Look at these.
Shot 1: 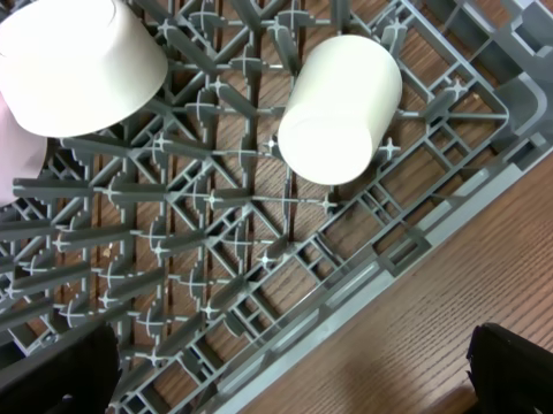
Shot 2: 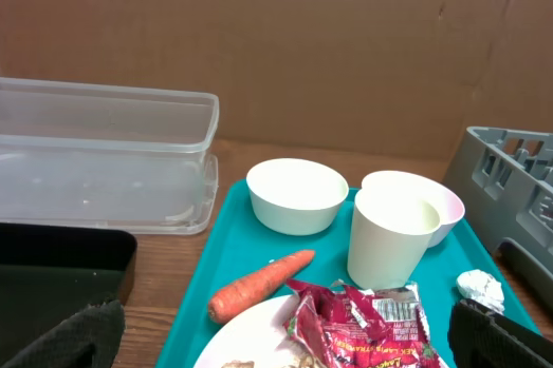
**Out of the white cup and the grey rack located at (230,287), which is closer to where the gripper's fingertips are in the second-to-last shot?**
the grey rack

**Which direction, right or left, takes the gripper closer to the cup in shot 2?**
right

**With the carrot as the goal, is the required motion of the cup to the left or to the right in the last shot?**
left

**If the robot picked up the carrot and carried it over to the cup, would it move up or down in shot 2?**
up

